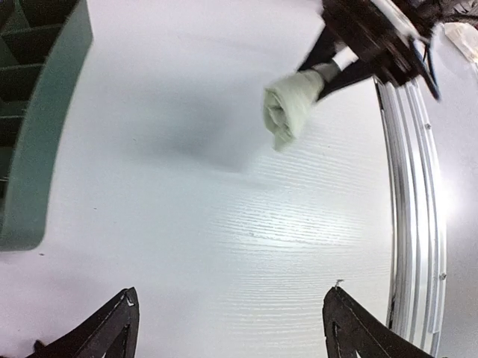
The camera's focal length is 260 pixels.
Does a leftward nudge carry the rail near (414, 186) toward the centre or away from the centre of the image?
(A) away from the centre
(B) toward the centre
(B)
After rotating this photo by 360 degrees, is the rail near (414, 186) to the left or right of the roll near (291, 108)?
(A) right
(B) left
(A)
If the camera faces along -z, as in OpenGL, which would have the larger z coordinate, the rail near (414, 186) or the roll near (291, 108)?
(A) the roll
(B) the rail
(A)
